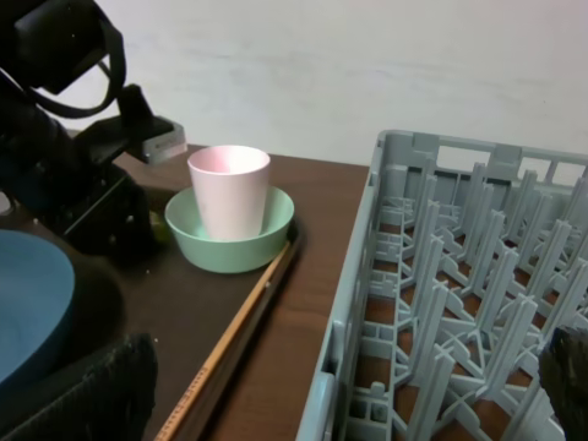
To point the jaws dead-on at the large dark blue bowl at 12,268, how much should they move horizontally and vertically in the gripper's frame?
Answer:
left: 26.6 cm, then down: 9.6 cm
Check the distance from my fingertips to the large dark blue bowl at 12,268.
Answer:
34.5 cm
